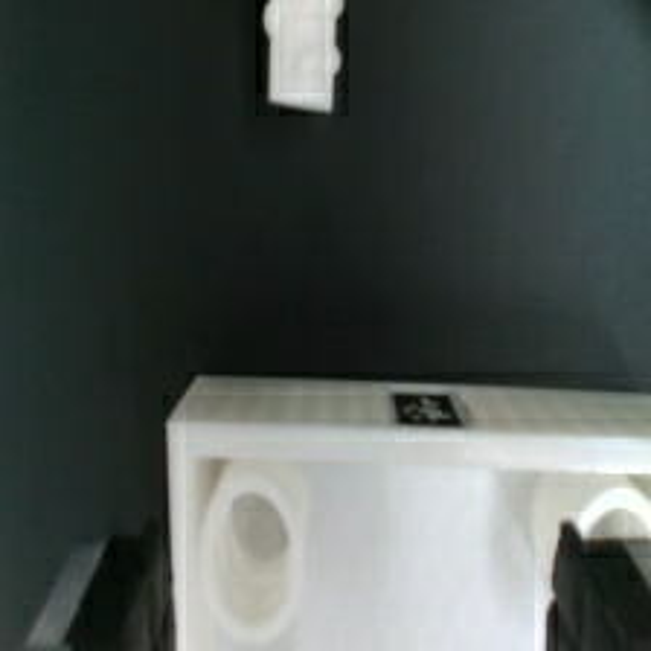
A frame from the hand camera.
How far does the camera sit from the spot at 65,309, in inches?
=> 7
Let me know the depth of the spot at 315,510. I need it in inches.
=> 7
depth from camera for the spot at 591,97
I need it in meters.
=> 0.16
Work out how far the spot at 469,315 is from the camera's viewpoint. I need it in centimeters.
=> 17
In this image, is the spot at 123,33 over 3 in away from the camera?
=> yes
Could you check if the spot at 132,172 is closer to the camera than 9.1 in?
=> yes
